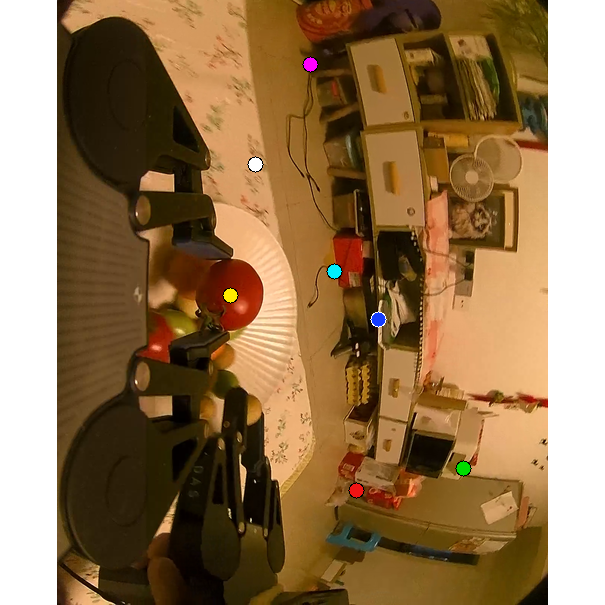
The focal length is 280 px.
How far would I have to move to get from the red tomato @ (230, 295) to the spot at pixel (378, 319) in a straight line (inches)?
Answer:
42.6
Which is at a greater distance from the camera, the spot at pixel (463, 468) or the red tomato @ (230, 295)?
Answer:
spot at pixel (463, 468)
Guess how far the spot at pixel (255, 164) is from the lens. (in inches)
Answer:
11.4
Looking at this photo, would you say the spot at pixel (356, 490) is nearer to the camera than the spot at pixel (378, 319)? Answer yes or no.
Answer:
no
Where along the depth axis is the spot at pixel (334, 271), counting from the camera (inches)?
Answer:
47.5
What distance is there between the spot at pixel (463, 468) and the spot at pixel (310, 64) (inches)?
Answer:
86.8
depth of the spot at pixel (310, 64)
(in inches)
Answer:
35.5
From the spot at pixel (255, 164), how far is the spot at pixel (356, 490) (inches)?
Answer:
84.7
